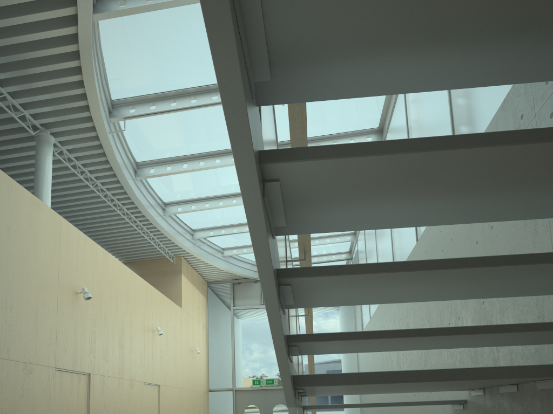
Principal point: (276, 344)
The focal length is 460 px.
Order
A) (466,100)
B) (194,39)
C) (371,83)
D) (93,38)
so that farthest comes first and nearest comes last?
(194,39) → (93,38) → (466,100) → (371,83)

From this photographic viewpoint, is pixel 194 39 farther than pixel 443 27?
Yes

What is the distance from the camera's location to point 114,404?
7.61m

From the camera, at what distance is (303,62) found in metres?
1.03

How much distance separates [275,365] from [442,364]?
9.70 m

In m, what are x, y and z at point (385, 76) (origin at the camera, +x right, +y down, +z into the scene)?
(0.26, -0.63, 1.08)

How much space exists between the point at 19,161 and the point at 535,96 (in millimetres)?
6981

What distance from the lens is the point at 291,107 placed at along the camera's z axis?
1963 millimetres

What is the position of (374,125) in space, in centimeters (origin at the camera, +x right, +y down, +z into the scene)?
(168, -376, 788)

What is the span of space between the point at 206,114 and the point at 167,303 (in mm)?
4678

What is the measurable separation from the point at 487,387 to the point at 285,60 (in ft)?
10.3

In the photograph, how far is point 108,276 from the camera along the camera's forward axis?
25.0 ft

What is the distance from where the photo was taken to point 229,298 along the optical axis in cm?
1492

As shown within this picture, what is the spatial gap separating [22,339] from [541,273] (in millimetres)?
5294

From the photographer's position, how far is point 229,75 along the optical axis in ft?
2.91

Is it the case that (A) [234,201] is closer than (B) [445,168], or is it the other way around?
(B) [445,168]

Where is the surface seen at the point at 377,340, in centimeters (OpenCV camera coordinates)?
(45, -2, 207)

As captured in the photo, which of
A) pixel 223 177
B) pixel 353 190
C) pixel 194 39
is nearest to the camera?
pixel 353 190

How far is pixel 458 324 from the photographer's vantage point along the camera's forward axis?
436 centimetres

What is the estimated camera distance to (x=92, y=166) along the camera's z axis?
7300 millimetres

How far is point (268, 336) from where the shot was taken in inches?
576

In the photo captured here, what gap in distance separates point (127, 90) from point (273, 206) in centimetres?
622

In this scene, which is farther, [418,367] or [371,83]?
[418,367]
